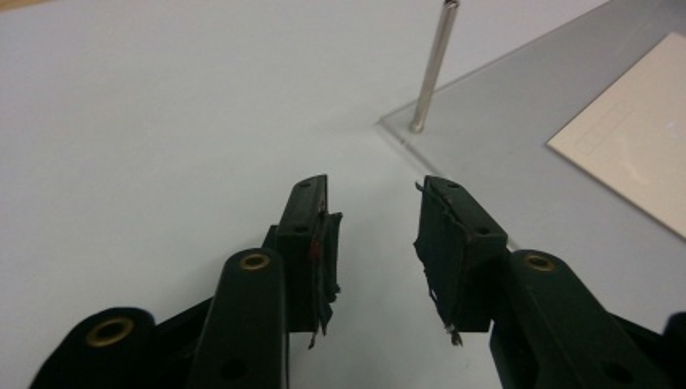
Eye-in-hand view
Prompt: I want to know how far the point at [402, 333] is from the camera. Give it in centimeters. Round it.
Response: 13 centimeters

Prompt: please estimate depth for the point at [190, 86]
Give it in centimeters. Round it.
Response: 20 centimeters

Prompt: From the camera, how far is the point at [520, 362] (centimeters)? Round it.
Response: 6 centimeters

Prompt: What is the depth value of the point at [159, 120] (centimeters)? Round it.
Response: 19 centimeters

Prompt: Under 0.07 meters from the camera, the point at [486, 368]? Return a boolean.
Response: false

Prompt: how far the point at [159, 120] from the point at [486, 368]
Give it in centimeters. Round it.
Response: 19 centimeters

